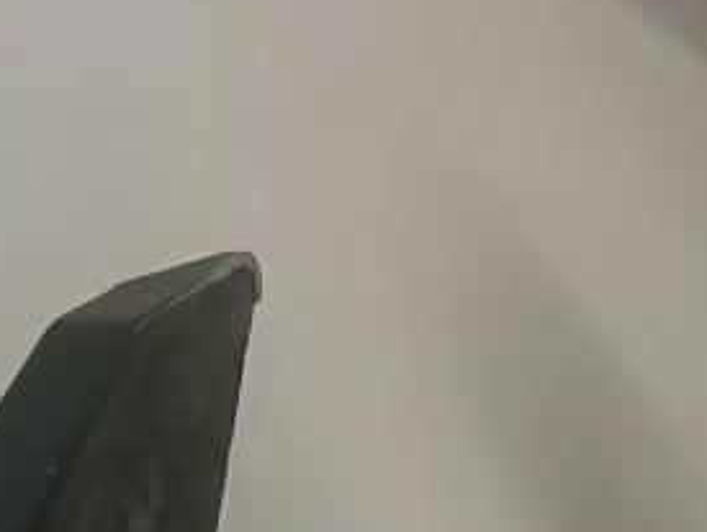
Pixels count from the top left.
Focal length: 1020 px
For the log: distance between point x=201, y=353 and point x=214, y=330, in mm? ~4 mm
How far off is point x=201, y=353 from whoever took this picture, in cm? Point x=201, y=353 sits about 9.0 cm away.
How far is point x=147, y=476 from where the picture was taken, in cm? Around 7.6 cm.
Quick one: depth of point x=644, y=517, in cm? Roughly 16.6 cm.
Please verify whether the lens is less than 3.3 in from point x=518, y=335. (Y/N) N
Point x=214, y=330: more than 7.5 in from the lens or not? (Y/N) N
